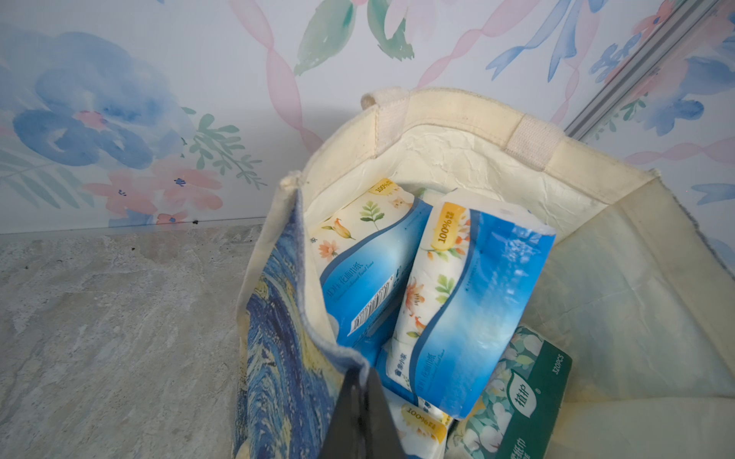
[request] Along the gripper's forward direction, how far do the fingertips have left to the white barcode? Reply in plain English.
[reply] It's 2.9 inches.
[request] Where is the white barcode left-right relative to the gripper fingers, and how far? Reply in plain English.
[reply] That's 0.3 inches to the right.
